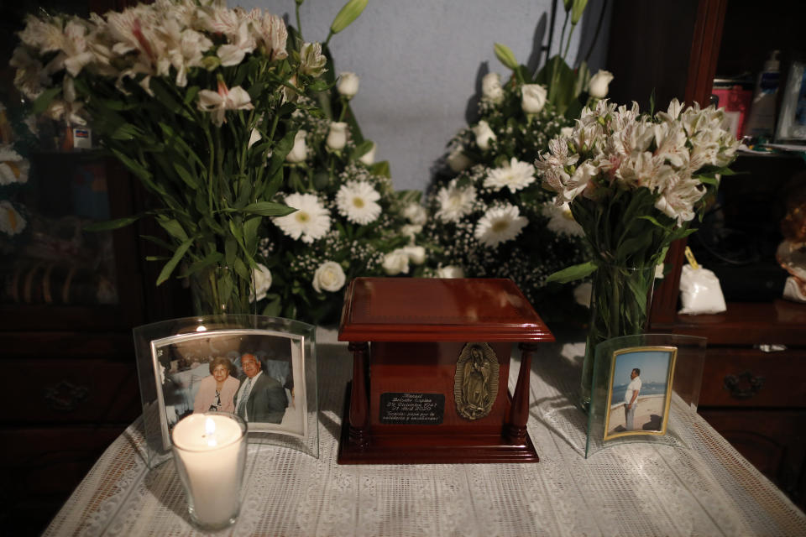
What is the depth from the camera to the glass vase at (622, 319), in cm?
89.6
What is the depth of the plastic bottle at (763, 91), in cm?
122.9
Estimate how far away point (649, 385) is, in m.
0.86
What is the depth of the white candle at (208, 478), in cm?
68.7
